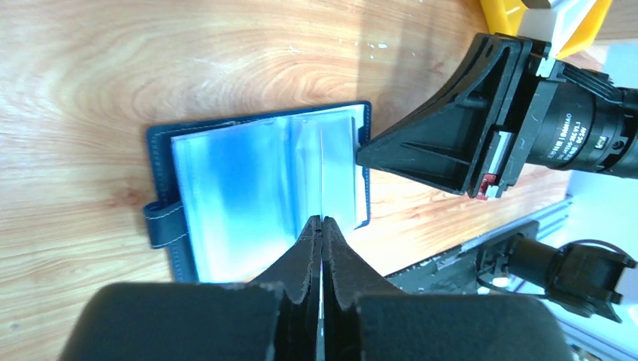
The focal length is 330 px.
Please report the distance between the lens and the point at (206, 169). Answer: 7.1 inches, roughly.
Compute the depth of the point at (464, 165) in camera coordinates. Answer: Roughly 8.7 inches.
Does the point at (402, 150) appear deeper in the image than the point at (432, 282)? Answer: Nope
